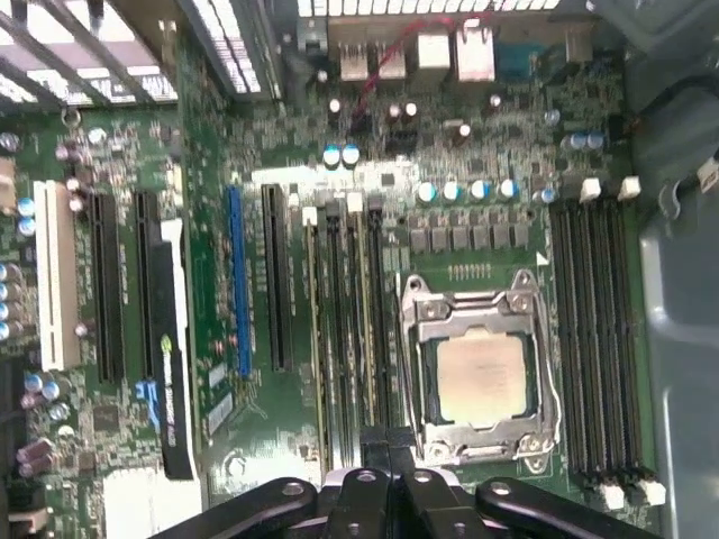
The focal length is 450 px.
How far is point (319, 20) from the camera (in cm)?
18.9
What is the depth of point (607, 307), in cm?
22.4
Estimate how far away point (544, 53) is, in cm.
22.1
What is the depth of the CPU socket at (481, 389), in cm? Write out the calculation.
Physical size ≈ 8.3 cm
Endpoints: (476, 292), (485, 460)
Size in pixels = √((485 - 476)² + (460 - 292)²) = 168 px
Distance = focal length · physical size / size in pixels = 450 · 8.3 / 168 = 22.2 cm
